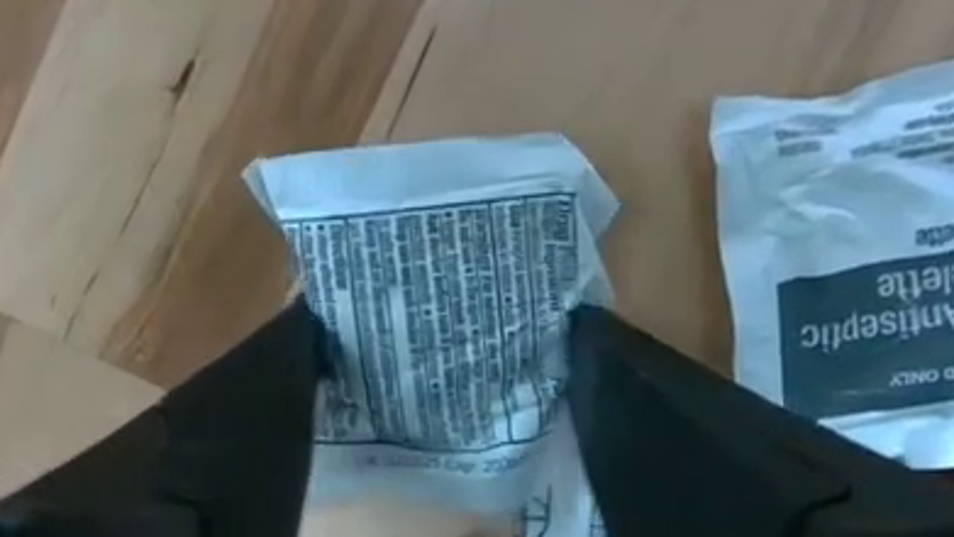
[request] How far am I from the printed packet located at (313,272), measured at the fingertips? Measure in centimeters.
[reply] 2.9
